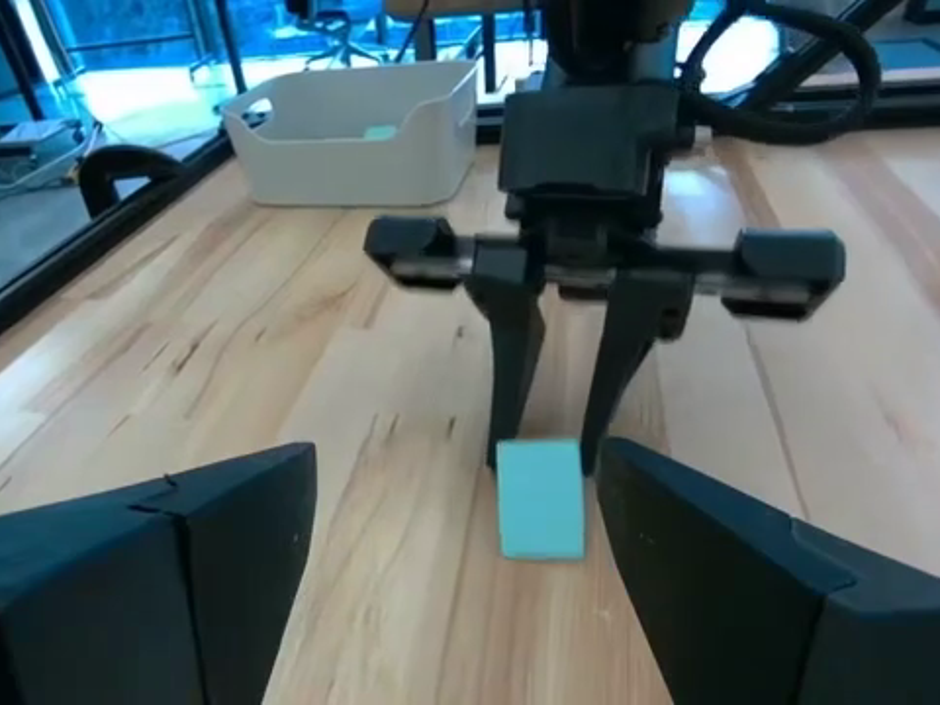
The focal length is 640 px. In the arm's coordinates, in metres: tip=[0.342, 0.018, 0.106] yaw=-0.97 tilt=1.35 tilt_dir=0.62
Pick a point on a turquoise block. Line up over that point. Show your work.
Turquoise block: at (539, 463)
Spot straight below the gripper: below the image
Offset right in the image ≈ 0.035 m
Offset up in the image ≈ 0.097 m
Image right, in the arm's axes = (cos(yaw), sin(yaw)) = (cos(-0.97), sin(-0.97)) = (0.565, -0.825)
Image up, in the arm's axes = (-sin(yaw), cos(yaw)) = (0.825, 0.565)
Move = offset right * image right + offset up * image up = 0.035 * (0.565, -0.825) + 0.097 * (0.825, 0.565) = (0.100, 0.026) m
Target = tip + move = (0.342, 0.018) + (0.100, 0.026) = (0.442, 0.044) m
Length of the move = sqrt(0.100^2 + 0.026^2) = 0.103 m
Already lined up (within 0.02 m)? 0.103 >= 0.02, so no
